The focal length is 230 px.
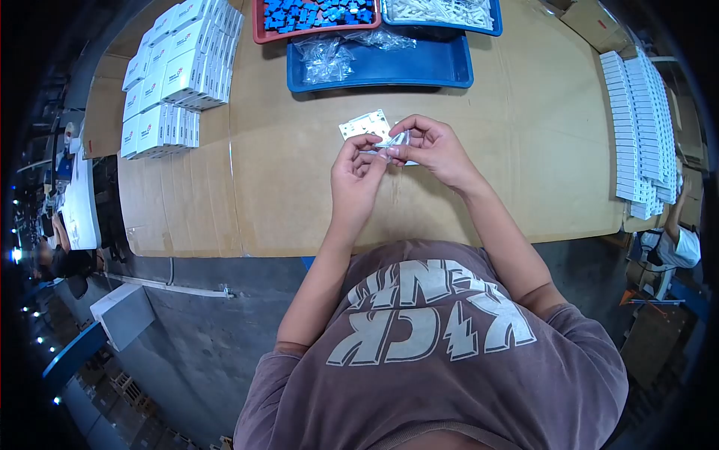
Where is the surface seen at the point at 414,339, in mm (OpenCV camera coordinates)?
(54, 119, 231)

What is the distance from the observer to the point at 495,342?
0.195m

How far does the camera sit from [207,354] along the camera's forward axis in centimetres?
154.6

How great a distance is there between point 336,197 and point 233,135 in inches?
12.27

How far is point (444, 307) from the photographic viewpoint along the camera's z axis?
26.0 centimetres

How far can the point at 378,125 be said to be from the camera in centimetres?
40.3

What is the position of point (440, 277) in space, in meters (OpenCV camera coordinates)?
(0.102, 0.063, 0.302)

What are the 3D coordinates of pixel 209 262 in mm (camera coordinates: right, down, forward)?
(-1078, 214, 1319)

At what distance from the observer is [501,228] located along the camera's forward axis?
12.32 inches

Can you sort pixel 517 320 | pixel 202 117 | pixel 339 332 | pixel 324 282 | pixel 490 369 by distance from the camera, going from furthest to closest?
pixel 202 117, pixel 324 282, pixel 339 332, pixel 517 320, pixel 490 369

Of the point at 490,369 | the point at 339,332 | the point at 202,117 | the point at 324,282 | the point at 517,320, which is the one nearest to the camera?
the point at 490,369

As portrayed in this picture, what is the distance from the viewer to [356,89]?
0.390m

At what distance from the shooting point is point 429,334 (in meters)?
0.234

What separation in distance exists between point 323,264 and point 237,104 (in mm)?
405

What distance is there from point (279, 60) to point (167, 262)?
178.6 cm

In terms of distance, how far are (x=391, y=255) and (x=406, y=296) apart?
9.4 cm

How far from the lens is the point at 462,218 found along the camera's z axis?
1.464 feet

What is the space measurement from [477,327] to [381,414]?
0.453 ft

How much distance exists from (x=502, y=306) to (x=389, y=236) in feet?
0.888

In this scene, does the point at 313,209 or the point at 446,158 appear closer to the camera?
the point at 446,158

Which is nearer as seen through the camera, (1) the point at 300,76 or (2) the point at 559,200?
(1) the point at 300,76

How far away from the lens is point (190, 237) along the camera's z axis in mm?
480

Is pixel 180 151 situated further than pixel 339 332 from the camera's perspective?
Yes
